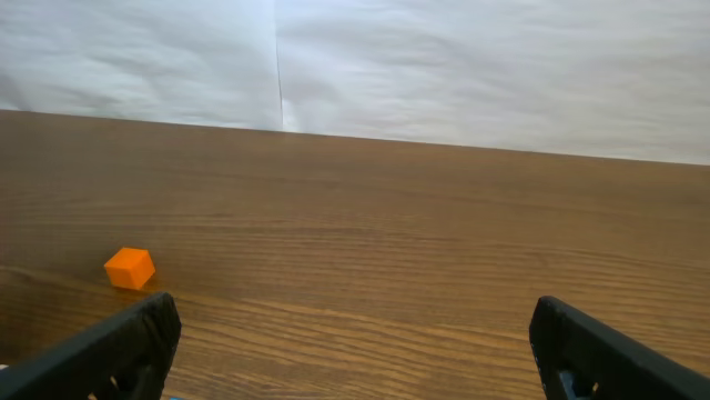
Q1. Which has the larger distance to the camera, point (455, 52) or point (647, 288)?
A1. point (455, 52)

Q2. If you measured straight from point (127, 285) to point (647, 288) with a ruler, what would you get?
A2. 490 millimeters

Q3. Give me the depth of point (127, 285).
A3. 332 millimeters

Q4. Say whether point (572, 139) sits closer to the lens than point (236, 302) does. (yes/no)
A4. no

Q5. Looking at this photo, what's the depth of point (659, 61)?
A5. 510 millimeters

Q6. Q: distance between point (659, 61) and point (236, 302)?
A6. 637 millimeters

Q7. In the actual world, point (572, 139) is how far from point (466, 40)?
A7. 240 millimeters

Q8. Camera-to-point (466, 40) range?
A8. 533 millimeters

